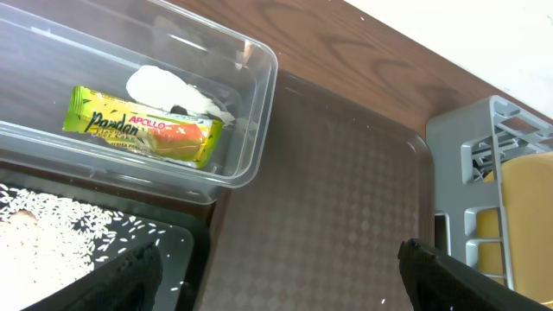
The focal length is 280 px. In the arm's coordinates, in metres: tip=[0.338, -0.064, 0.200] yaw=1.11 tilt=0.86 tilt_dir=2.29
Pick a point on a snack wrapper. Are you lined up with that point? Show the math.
Snack wrapper: at (144, 130)
Spot straight below the gripper: (192, 249)
Offset right in the picture ≈ -0.059 m
Offset up in the picture ≈ 0.108 m
Picture right, in the arm's axes = (cos(yaw), sin(yaw)) = (cos(1.11), sin(1.11)) = (0.445, 0.896)
Picture up, in the arm's axes = (-sin(yaw), cos(yaw)) = (-0.896, 0.445)
Move = offset right * picture right + offset up * picture up = -0.059 * (0.445, 0.896) + 0.108 * (-0.896, 0.445) = (-0.123, -0.005) m
Target = tip + move = (0.338, -0.064) + (-0.123, -0.005) = (0.215, -0.069) m
Length of the move = sqrt((-0.123)^2 + (-0.005)^2) = 0.123 m
Lined up (within 0.02 m)? 0.123 >= 0.02, so no
